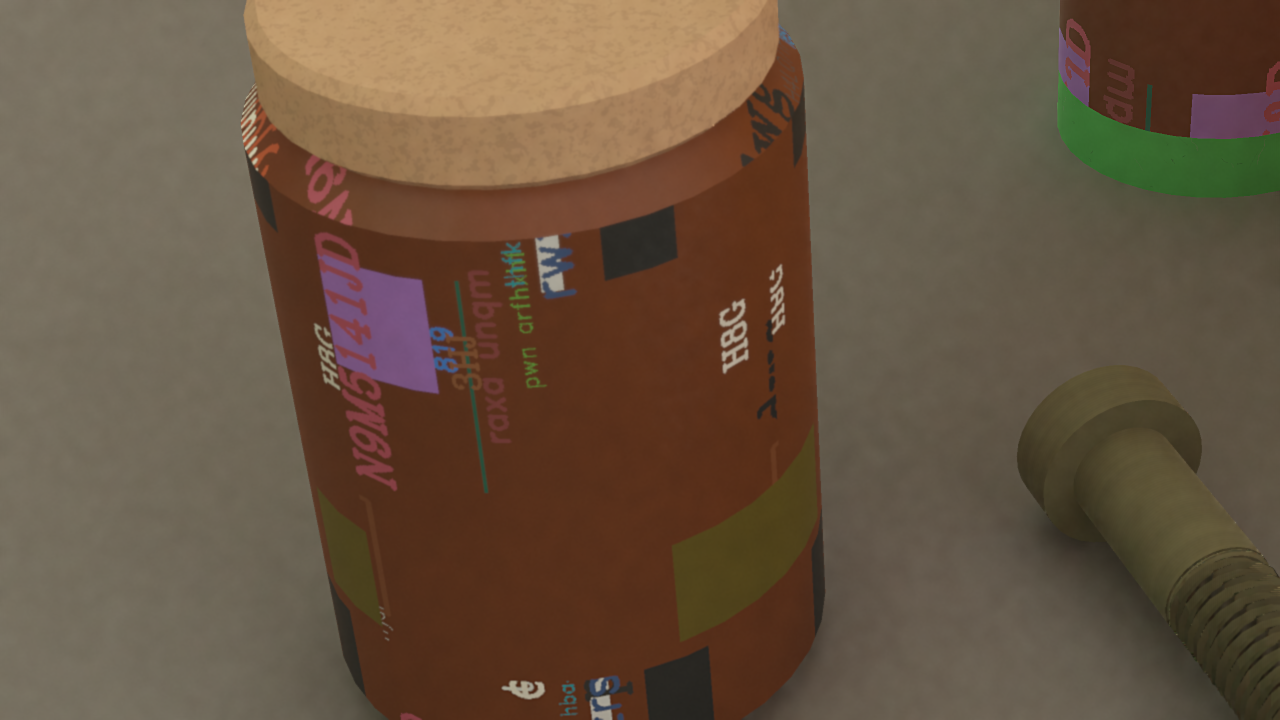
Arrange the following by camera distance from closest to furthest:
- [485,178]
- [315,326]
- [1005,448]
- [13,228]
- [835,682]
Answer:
[485,178]
[315,326]
[835,682]
[1005,448]
[13,228]

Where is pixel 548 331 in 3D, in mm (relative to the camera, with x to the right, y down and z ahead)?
(-13, -4, 353)

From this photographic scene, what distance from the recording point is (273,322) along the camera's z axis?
20.79 inches

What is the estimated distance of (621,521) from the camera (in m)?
0.38

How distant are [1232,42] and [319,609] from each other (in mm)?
225

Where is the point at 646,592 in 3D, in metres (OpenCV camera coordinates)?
(0.001, 0.036, 0.384)

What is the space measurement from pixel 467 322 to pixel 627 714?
0.08m

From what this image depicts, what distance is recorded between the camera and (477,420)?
14.28 inches

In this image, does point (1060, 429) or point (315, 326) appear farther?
point (1060, 429)

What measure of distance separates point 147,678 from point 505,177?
0.14m

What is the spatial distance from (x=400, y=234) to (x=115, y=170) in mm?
258

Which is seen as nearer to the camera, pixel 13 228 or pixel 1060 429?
pixel 1060 429

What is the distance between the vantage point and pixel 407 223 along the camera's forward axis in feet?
1.14

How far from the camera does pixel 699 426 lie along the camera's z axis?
0.37 meters

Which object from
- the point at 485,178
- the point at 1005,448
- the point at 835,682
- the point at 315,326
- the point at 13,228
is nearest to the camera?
the point at 485,178

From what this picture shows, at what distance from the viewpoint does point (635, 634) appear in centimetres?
38.8

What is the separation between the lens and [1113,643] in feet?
1.40

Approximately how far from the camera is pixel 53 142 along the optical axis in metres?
0.60

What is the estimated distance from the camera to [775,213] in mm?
367

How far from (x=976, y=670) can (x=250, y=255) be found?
0.21 meters

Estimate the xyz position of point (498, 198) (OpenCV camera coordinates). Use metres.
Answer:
(-0.020, -0.023, 0.345)

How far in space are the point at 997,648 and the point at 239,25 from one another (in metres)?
0.30

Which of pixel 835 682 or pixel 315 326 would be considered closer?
pixel 315 326
